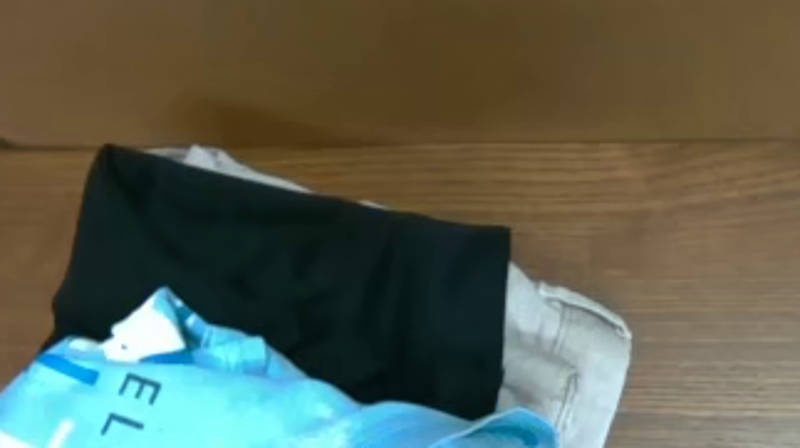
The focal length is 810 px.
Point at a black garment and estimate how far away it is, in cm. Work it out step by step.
Location: (362, 283)
Opposite edges: (75, 242), (501, 326)
Size in the image = √((501 - 75)² + (326 - 242)²) = 434 px
True size ≈ 18.7 cm
Distance from the camera = focal length · true size / size in the image = 810 · 18.7 / 434 = 34.9 cm
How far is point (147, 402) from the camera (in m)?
0.29
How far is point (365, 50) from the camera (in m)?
0.40
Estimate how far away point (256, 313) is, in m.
0.34
